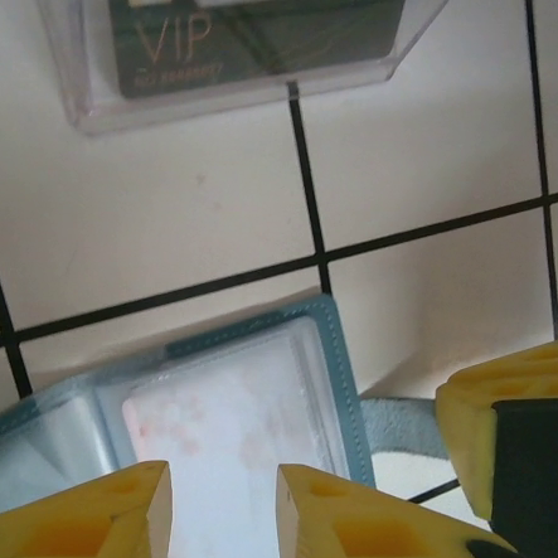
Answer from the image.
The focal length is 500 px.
1. What's the horizontal offset of the pale pocketed card @ (232, 417) from the tool tip in this view?
Right by 0.003 meters
2. Forward gap along the approach axis between gripper tips and the pale pocketed card @ (232, 417)?
~0.052 meters
